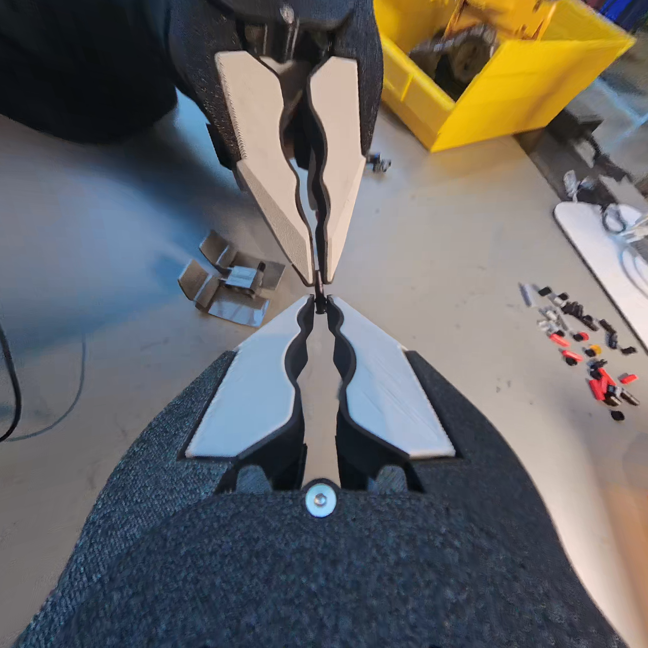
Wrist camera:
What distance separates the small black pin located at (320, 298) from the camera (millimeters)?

~147 millimeters

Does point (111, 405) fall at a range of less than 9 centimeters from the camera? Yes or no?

no

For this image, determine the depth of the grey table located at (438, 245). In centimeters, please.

~25.8 centimeters

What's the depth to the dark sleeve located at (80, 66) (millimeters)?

~209 millimeters

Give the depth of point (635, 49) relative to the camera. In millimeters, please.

~3357 millimeters

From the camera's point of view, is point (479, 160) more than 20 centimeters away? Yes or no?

yes

